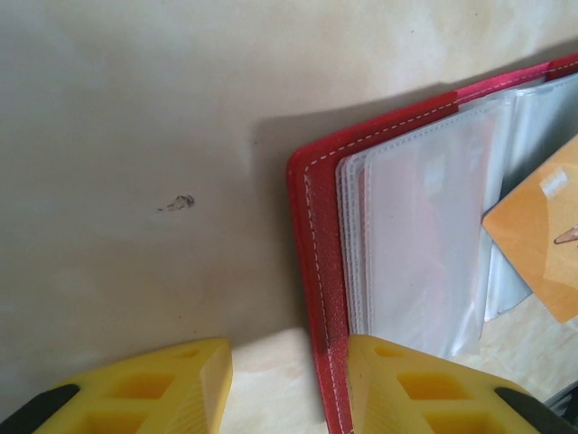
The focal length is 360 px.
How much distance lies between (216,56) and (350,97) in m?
0.03

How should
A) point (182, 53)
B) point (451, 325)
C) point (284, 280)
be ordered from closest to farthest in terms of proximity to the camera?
point (182, 53) < point (284, 280) < point (451, 325)

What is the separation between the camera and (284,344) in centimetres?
10.1

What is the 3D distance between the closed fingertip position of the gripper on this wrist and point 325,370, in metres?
0.02

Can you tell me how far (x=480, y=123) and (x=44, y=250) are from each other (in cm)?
11.0

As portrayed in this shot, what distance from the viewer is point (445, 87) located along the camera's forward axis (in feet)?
0.33

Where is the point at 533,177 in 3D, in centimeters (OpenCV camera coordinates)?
(8.1, -1.4, 11.4)

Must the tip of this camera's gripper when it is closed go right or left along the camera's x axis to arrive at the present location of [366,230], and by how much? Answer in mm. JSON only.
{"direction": "right", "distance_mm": 20}

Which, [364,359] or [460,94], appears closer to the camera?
[364,359]

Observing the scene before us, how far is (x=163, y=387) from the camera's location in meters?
0.07

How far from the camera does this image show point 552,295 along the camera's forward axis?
14.2cm

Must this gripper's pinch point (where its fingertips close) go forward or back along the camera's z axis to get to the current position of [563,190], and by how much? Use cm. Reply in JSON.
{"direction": "forward", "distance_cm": 2.3}

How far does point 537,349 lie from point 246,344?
8.14 inches

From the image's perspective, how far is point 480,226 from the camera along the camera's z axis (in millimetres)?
120

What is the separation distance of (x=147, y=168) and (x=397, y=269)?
71 mm

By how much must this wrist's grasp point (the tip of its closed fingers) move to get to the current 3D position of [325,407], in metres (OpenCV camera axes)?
(0.012, 0.024, 0.016)

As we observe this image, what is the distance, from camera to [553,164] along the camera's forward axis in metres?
0.11

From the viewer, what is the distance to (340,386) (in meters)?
0.11

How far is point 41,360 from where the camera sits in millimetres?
69

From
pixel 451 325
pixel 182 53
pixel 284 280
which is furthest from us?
pixel 451 325

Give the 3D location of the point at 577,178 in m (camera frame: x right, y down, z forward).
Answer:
(0.096, -0.014, 0.115)

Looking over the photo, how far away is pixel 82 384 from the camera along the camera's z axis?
0.209 ft

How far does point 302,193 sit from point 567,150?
0.306 ft

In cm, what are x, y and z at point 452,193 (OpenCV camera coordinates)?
(5.0, -0.8, 10.4)

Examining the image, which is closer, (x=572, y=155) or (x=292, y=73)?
(x=292, y=73)

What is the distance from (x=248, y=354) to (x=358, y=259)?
0.129ft

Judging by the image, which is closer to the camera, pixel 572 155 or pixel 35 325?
pixel 35 325
